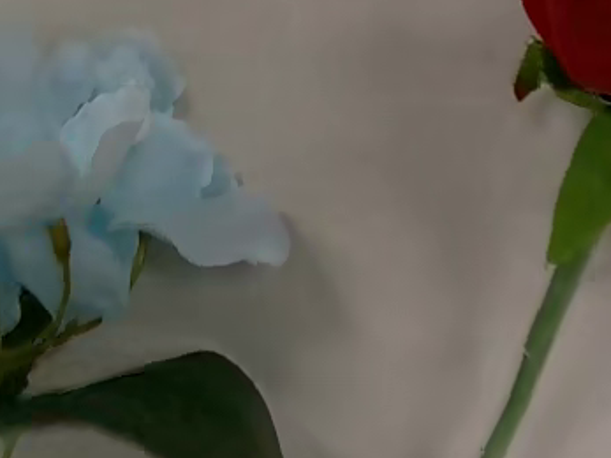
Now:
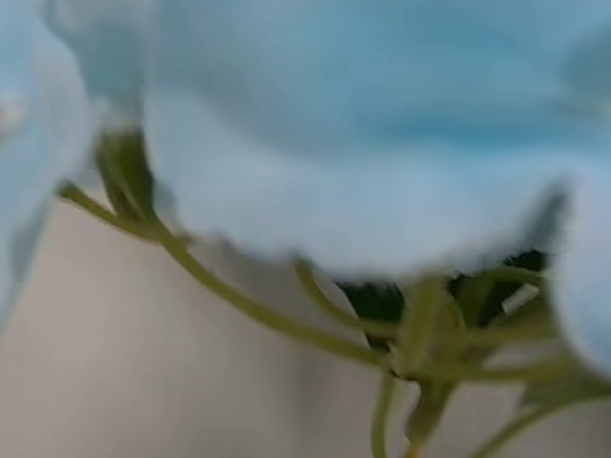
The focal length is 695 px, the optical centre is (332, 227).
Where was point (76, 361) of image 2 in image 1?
out of view
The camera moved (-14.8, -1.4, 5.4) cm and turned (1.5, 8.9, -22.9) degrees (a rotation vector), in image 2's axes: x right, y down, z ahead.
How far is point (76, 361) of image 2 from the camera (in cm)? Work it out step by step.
In image 1: out of view, so can't triangulate
Depth ≈ 14.5 cm
